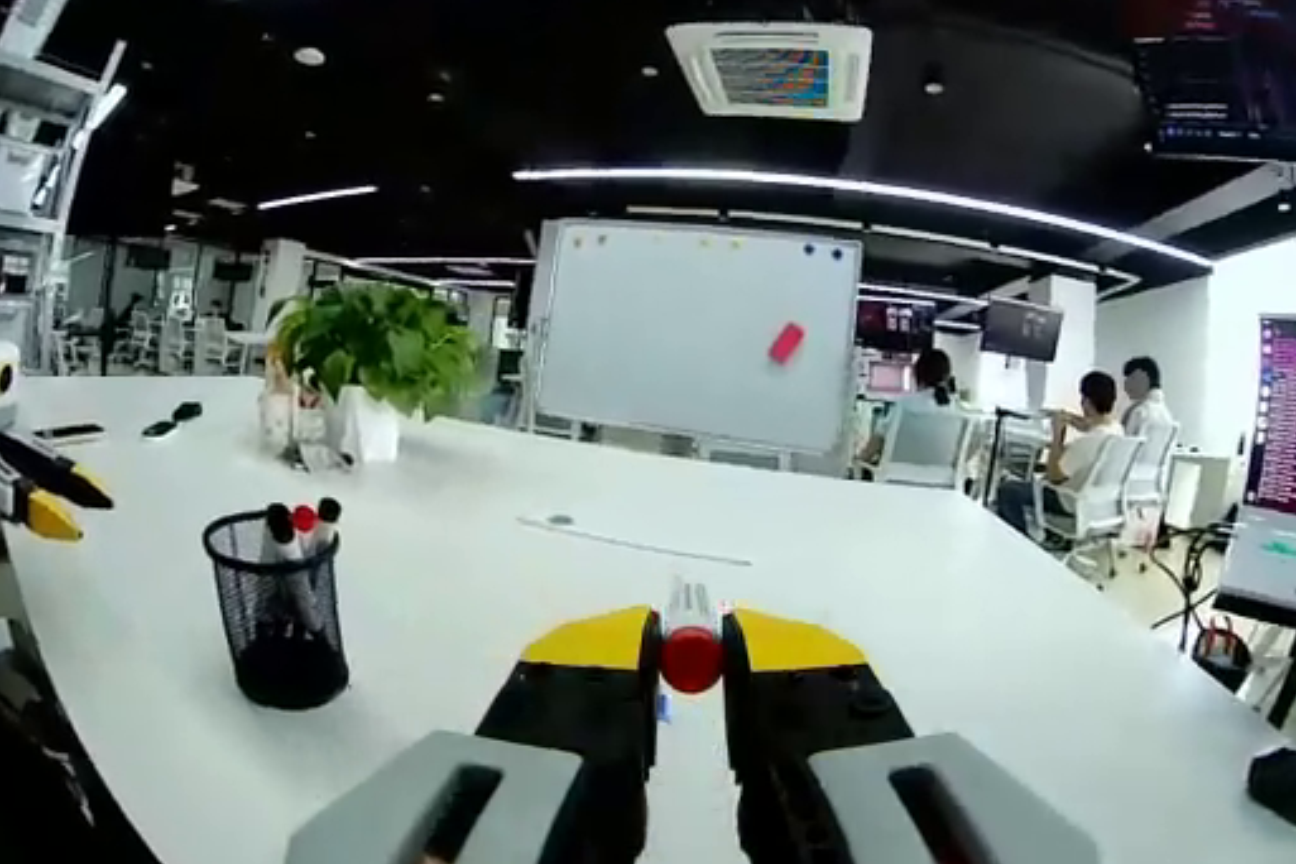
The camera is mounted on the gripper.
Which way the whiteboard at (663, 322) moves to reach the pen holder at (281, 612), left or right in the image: left.
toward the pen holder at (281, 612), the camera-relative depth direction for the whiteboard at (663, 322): closer
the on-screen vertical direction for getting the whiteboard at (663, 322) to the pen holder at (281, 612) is down
